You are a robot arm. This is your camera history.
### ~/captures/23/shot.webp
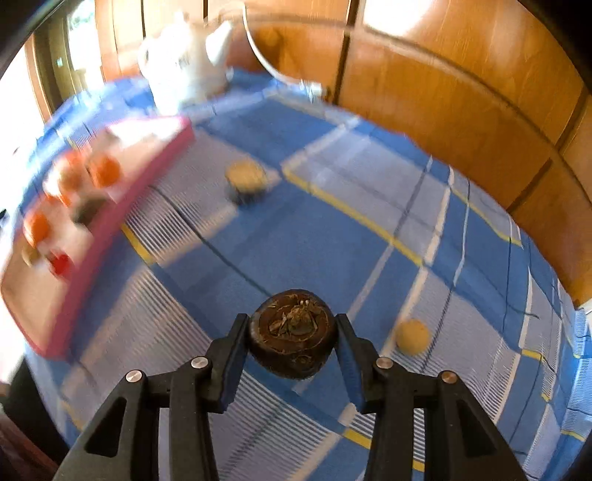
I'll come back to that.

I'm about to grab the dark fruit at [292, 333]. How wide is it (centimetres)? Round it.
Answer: ~4 cm
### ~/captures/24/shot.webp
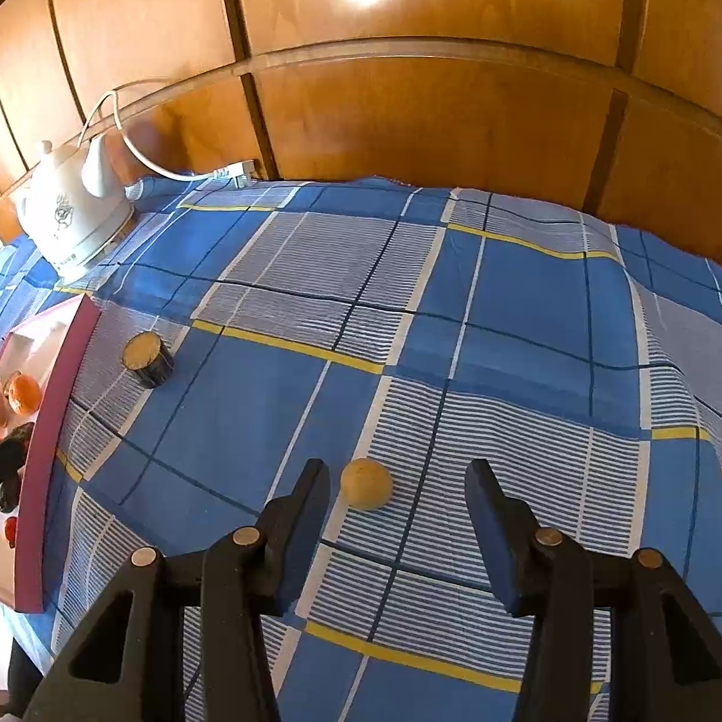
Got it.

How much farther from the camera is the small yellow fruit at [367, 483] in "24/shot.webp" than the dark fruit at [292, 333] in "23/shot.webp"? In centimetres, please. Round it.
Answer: 7 cm
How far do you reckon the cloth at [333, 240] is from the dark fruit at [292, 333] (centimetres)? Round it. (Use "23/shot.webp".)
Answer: ~11 cm
